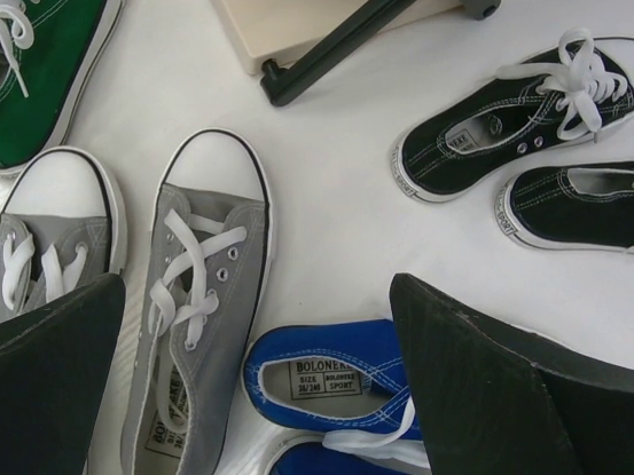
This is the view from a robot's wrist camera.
> Would a move to the left bring the gripper in line with the green shoe located at (41, 22)? Answer in JSON.
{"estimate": true}
> Would a move to the left bring the gripper in line with the white toe cap located at (217, 163)? Answer in JSON.
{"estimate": true}
> Would a move to the left bring the gripper in line with the grey shoe located at (212, 226)? Answer in JSON.
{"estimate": true}
